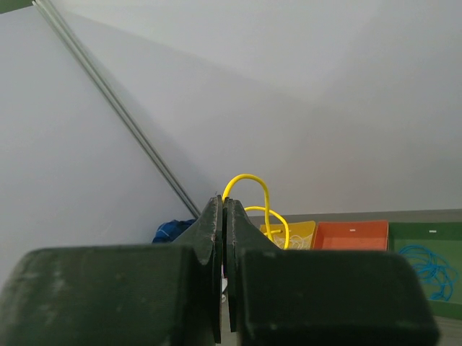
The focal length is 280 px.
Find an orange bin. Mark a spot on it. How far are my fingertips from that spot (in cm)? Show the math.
Where the fingertips would meet: pixel (226, 206), depth: about 14.9 cm
Orange bin: pixel (364, 234), depth: about 77.1 cm
Ahead = object depth - fingertip depth = 77.1 - 14.9 = 62.2 cm
Right of the fingertips: about 36.7 cm
Down from the fingertips: about 15.2 cm
Total distance = sqrt(ahead^2 + right^2 + down^2) = sqrt(62.2^2 + 36.7^2 + 15.2^2) = 73.8 cm
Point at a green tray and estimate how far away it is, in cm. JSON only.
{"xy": [443, 241], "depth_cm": 67.1}
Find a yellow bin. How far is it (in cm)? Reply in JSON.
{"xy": [300, 231], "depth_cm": 86.8}
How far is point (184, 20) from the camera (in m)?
0.69
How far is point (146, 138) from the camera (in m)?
1.03
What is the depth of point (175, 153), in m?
1.03
